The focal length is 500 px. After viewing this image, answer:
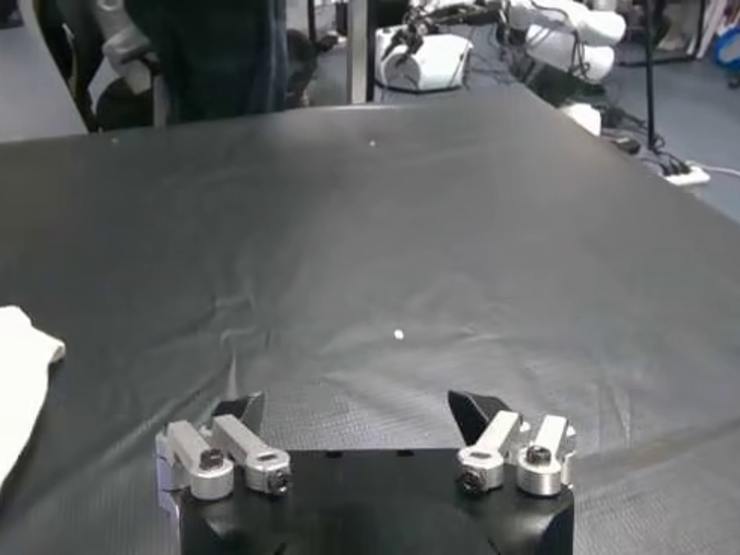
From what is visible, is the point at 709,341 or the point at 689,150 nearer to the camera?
the point at 709,341

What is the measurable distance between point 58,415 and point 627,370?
340 mm

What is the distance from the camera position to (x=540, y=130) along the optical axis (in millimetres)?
564

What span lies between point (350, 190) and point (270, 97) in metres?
0.650

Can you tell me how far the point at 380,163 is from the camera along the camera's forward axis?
1.649 feet

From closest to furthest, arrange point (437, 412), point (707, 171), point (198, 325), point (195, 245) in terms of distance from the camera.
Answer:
1. point (437, 412)
2. point (198, 325)
3. point (195, 245)
4. point (707, 171)

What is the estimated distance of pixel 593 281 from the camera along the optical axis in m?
0.374

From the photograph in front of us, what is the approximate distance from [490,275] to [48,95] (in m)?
3.283

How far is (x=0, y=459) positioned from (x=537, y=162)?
1.612 feet

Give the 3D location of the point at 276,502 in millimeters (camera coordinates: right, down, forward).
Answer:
(-25, 60, 129)

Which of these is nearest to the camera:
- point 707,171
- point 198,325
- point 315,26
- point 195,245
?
point 198,325

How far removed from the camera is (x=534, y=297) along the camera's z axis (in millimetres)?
358

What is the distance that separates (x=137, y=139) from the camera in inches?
21.14

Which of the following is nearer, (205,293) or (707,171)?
(205,293)

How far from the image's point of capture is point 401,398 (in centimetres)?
29.0

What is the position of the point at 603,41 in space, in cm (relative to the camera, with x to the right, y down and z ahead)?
(67.8, -68.6, 149.6)

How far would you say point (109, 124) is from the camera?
1.559 metres

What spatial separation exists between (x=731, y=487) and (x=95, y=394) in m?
0.347

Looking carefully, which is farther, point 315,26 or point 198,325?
point 315,26

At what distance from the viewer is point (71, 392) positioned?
0.932 feet

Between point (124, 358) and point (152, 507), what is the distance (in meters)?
0.106

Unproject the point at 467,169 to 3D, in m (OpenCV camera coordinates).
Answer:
(0.095, -0.106, 0.497)

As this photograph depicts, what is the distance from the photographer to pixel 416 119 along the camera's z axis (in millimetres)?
581
